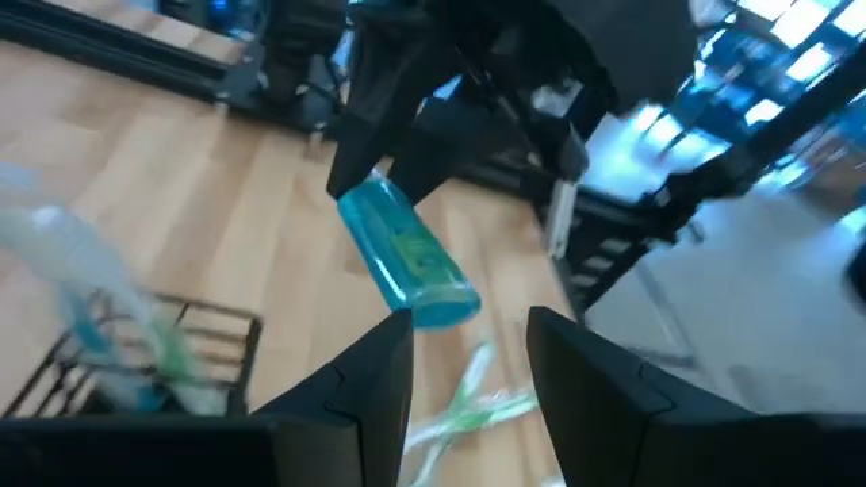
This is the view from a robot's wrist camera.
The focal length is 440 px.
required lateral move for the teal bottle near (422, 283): Left.
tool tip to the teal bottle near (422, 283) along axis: 3.5 centimetres.
